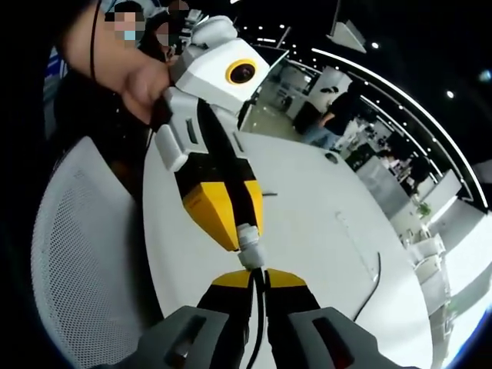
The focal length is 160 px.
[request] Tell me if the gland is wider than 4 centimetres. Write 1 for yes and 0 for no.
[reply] 0
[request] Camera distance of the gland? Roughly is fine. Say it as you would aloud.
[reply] Eleven centimetres.
